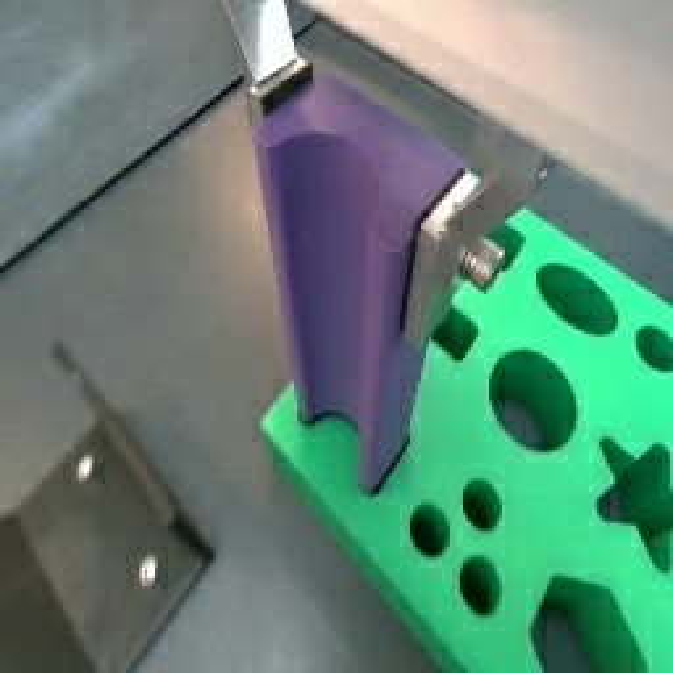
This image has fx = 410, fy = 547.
[INFO] depth of point (232, 214): 15.5 in.
[INFO] 3D dist point (216, 335) to point (340, 203): 8.8 in.
[INFO] range to point (216, 335): 13.2 in.
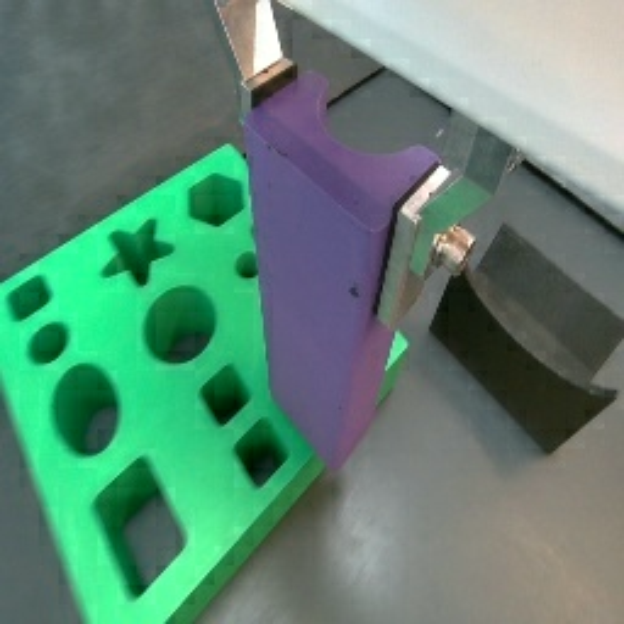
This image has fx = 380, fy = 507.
[INFO] depth of point (157, 281): 11.6 in.
[INFO] 3D dist point (179, 313) to point (405, 510): 8.2 in.
[INFO] range to point (430, 74): 2.8 in.
